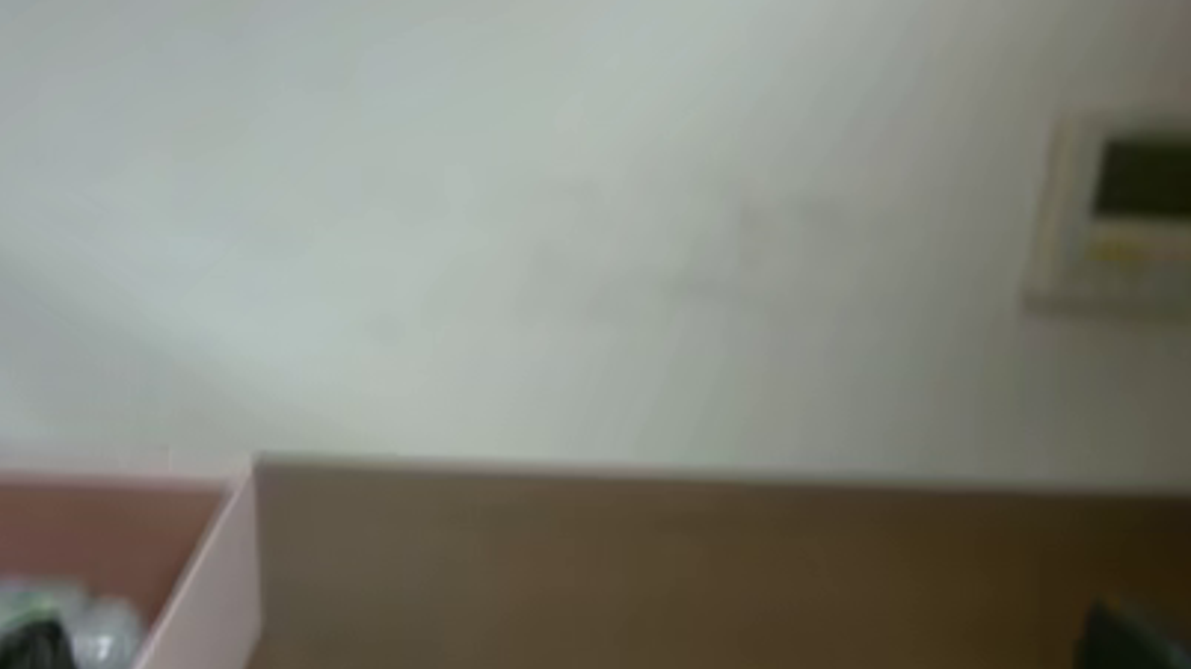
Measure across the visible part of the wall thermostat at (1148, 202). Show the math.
Real span ≈ 12.6 cm
Edges: (1142, 309), (1154, 117)
Span in the image = √((1154 - 1142)² + (309 - 117)²) = 192 px
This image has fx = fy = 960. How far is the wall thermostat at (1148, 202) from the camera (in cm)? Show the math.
Distance from the camera = focal length · real span / span in the image = 960 · 12.6 / 192 = 63.0 cm
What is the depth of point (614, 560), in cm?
55.7
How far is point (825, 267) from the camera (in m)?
0.62
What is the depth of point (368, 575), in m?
0.53
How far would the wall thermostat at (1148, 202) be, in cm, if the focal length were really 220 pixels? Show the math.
Distance from the camera = focal length · real span / span in the image = 220 · 12.6 / 192 = 14.4 cm
